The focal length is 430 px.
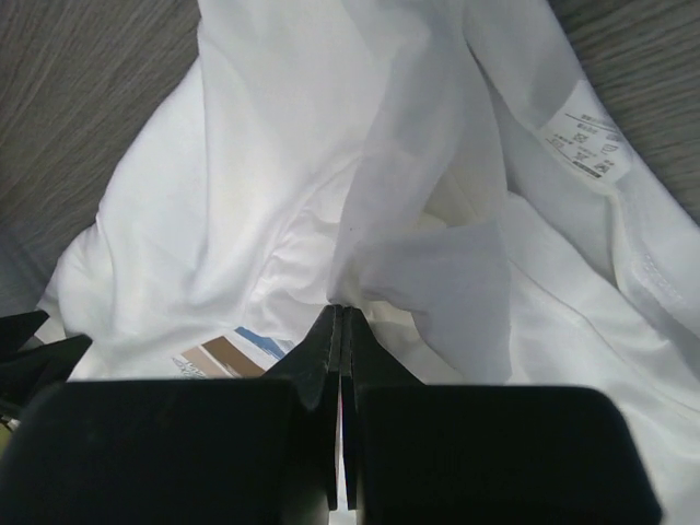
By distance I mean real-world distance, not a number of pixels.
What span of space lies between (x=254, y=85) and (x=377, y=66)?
0.178 ft

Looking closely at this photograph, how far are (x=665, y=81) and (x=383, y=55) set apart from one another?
75 mm

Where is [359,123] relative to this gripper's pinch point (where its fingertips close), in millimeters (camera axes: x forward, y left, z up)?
(1, -5, 67)

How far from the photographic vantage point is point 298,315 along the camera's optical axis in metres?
0.223

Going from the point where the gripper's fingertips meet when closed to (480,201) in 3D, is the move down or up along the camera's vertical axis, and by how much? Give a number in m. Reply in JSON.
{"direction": "up", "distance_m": 0.037}

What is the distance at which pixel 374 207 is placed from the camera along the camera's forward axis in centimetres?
13.8

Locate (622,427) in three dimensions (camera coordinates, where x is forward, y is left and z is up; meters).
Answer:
(0.033, -0.021, -0.013)

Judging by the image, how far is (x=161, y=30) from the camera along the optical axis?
17.8cm

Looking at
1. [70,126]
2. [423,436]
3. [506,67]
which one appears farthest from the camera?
[70,126]

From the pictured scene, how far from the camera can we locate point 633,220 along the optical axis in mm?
123

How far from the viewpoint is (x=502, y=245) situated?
0.142 m

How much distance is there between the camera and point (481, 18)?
0.372 feet

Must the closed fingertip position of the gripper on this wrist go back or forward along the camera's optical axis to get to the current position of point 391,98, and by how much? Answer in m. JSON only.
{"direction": "back", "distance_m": 0.019}

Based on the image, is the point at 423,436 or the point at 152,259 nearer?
the point at 423,436

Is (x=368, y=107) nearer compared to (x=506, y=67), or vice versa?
(x=506, y=67)

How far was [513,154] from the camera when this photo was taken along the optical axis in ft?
0.428

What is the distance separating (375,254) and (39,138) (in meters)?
0.264

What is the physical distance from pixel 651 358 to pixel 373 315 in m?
0.092

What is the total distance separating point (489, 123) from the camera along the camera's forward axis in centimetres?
12.2

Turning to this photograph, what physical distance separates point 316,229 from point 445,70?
0.288 feet

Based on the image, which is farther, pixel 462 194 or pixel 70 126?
pixel 70 126

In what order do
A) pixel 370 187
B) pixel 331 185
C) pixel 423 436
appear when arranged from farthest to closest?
pixel 331 185, pixel 370 187, pixel 423 436

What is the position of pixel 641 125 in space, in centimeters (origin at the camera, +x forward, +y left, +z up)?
(11.4, -7.8, 3.7)

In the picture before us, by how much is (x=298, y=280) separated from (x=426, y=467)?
6.99 inches

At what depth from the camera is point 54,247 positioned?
36.8 centimetres

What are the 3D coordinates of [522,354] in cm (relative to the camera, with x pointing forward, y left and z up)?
(16.2, -6.5, -3.5)

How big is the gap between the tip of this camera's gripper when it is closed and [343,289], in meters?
0.009
